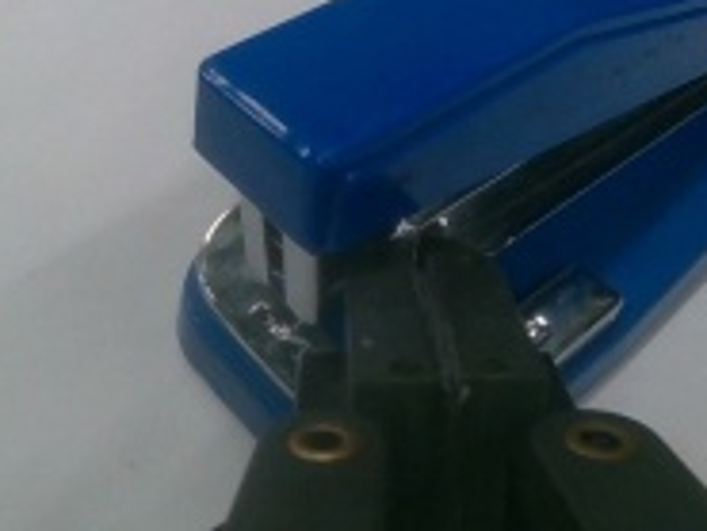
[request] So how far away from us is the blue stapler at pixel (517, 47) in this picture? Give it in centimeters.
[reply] About 8.2 centimeters.
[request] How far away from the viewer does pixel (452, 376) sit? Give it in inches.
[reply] The camera is 2.9 inches from pixel (452, 376).
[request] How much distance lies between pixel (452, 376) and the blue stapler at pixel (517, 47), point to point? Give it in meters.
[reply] About 0.033 meters apart.
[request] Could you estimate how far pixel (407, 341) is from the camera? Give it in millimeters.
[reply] About 78 millimeters from the camera.
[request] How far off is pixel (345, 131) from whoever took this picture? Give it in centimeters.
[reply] That's 8.2 centimeters.
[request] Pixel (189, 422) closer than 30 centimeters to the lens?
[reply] yes
